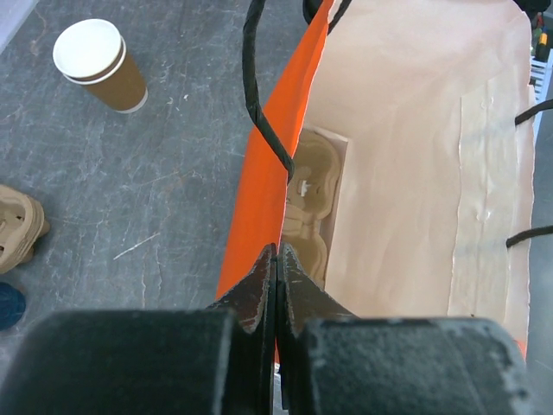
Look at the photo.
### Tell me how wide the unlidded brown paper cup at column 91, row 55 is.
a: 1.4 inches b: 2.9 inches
b

